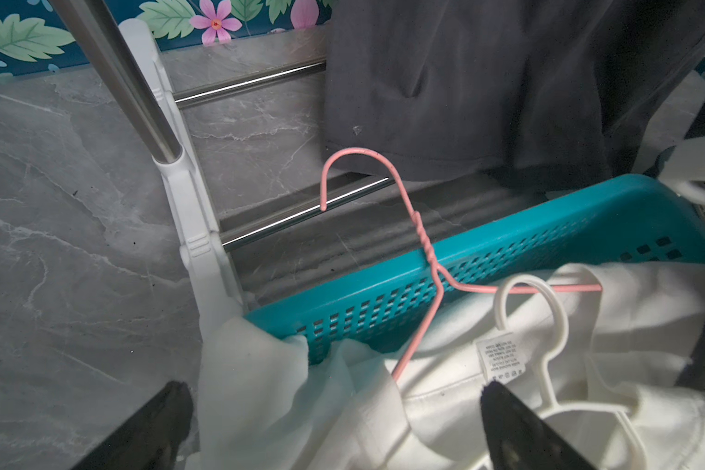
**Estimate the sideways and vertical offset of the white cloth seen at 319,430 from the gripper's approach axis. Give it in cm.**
1 centimeter to the left, 6 centimeters down

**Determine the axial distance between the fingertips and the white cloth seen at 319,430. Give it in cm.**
3 centimeters

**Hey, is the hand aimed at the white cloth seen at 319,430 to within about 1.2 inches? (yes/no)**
no

